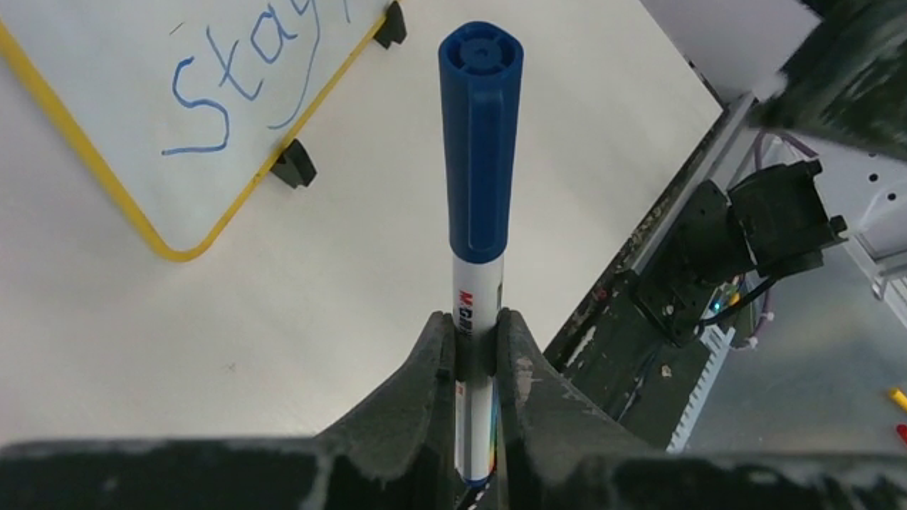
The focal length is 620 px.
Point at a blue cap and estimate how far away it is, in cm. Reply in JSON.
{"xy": [481, 53], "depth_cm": 8.7}
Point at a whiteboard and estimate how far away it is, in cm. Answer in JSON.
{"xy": [175, 12], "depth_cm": 27.2}
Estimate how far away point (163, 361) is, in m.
0.33
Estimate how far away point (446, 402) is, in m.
0.09
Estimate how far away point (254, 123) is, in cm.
34.4
